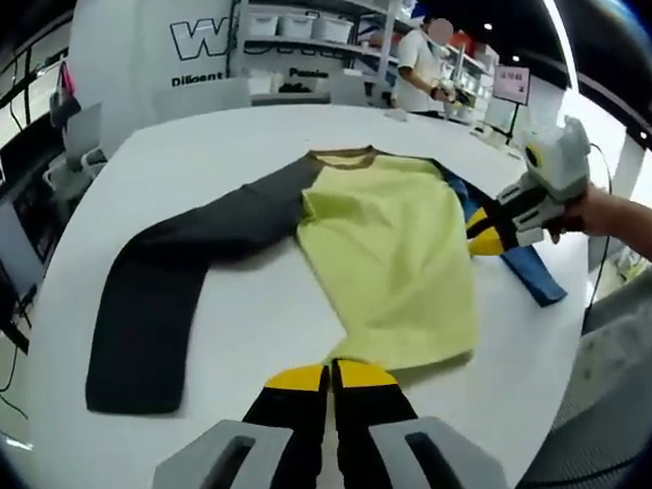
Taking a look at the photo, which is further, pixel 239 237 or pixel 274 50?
pixel 274 50

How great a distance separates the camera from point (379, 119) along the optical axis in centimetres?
85.4

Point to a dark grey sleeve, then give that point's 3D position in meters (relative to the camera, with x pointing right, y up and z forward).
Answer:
(171, 279), at (-0.129, -0.028, 0.172)

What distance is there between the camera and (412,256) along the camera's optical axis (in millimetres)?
218

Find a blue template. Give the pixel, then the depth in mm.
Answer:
(531, 273), 225 mm

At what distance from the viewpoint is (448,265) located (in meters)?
0.181

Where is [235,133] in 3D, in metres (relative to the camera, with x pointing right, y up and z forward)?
(-0.222, 0.277, 0.526)

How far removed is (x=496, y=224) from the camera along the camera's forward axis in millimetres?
216

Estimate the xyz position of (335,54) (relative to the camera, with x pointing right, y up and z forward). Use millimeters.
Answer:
(114, 2355, 2314)

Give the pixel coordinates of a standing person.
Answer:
(417, 67)

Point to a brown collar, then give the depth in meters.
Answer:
(343, 155), 0.407 meters

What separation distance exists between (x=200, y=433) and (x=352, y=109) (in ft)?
3.952

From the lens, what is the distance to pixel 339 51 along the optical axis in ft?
7.465

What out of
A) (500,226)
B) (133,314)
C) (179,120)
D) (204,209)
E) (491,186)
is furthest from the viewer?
(179,120)

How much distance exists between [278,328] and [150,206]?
24.9cm

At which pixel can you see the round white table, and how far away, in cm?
(263, 325), 15.7 cm

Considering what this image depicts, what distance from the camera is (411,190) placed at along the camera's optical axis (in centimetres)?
31.9

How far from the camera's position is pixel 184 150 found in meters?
0.426

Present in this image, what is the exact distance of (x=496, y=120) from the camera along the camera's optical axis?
1.693m

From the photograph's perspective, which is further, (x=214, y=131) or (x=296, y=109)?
(x=296, y=109)

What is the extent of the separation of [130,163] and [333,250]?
500 millimetres

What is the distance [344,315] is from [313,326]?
0.023 m
